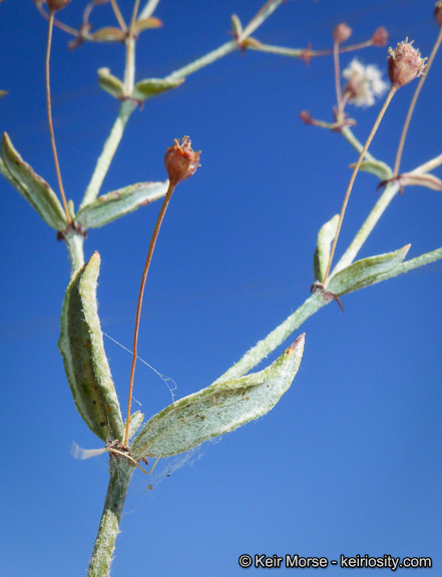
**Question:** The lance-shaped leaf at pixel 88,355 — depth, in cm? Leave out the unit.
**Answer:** 5.2

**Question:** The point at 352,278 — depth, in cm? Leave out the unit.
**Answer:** 6.1

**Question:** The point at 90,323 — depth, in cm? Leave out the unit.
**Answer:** 5.0

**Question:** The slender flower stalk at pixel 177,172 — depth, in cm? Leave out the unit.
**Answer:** 4.8

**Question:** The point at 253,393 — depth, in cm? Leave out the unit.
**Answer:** 4.9

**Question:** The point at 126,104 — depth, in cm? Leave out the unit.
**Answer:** 7.1

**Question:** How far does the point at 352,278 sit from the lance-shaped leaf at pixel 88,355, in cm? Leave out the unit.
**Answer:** 2.4

